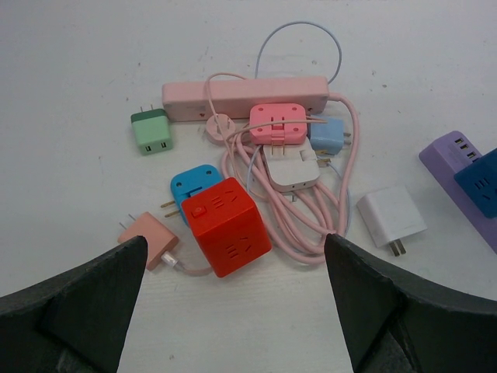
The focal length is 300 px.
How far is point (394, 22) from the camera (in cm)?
49.9
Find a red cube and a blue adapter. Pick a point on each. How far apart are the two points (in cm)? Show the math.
Red cube: at (226, 225), depth ≈ 25.3 cm
Blue adapter: at (192, 180), depth ≈ 33.6 cm
Offset across the image ≈ 6.0 cm
Depth offset = 33.6 - 25.3 = 8.3 cm
Total distance = sqrt(offset across the image^2 + depth offset^2) = sqrt(6.0^2 + 8.3^2) = 10.2 cm
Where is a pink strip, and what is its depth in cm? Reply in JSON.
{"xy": [241, 93], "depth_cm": 35.4}
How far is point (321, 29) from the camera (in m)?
0.48
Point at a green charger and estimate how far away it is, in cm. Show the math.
Pixel: (151, 132)
Opposite edges: (147, 111), (156, 152)
Size in the image = sqrt((156 - 147)^2 + (152 - 111)^2) = 42 px
True size ≈ 5.0 cm
Distance = focal length * true size / size in the image = 300 * 5.0 / 42 = 35.7 cm
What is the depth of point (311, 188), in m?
0.36
